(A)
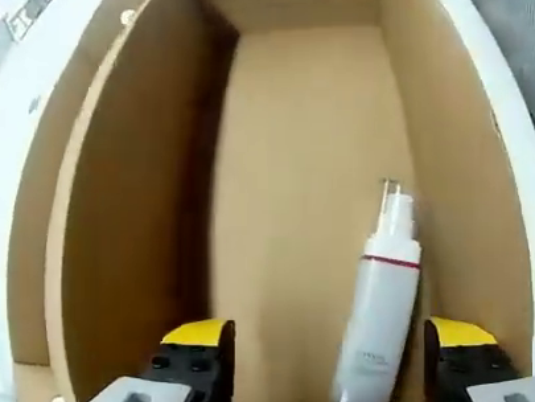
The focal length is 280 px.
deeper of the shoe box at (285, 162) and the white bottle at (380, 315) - the shoe box
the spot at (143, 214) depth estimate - 139 mm
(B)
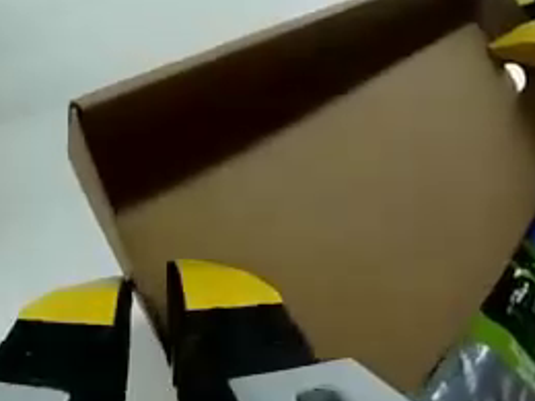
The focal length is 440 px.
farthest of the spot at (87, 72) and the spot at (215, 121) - the spot at (87, 72)
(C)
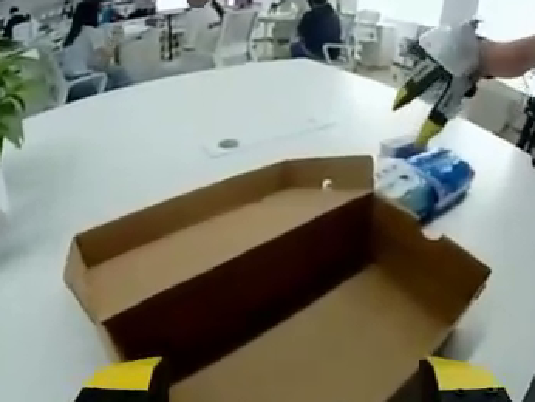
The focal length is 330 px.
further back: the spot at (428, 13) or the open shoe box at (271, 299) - the spot at (428, 13)
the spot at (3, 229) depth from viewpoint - 398 mm
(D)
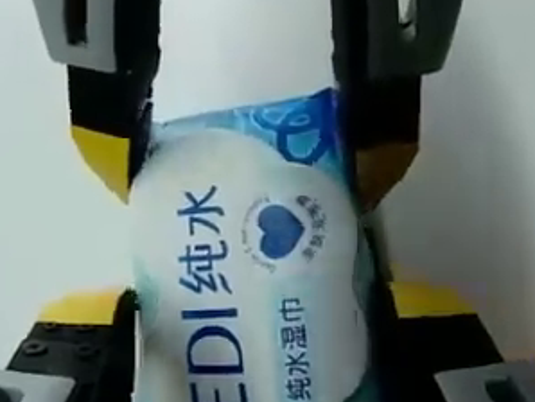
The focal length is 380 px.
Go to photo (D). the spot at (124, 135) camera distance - 109 mm
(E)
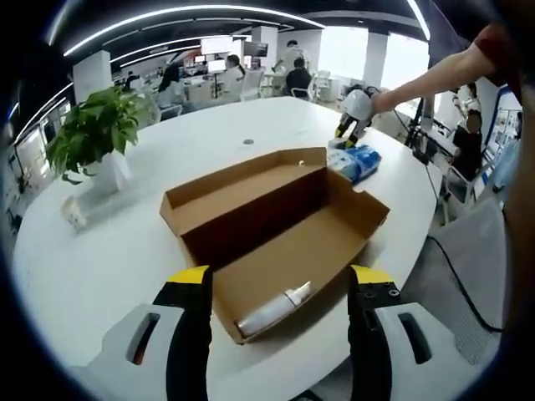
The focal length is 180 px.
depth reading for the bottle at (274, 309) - 197 mm
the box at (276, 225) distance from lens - 328 mm
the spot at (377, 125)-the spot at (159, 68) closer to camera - the spot at (377, 125)
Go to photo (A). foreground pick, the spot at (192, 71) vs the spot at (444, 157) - the spot at (444, 157)
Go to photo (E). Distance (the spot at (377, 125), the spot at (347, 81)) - 3115 mm
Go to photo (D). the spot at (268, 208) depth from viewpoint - 117 mm
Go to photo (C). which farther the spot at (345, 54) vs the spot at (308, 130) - the spot at (345, 54)
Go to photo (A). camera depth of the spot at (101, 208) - 111 mm
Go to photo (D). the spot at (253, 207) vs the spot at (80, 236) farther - the spot at (80, 236)
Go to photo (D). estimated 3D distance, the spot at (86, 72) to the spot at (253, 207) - 63 mm
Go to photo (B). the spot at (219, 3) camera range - 457 mm
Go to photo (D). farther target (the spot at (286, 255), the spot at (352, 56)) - the spot at (286, 255)
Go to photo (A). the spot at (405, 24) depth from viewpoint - 131 mm
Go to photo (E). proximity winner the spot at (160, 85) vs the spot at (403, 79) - the spot at (160, 85)
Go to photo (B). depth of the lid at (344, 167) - 178 mm
